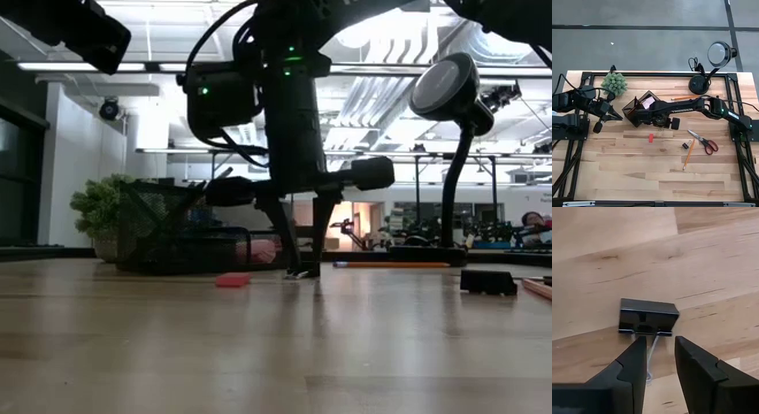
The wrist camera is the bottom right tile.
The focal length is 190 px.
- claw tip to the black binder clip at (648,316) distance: 0.7 inches.
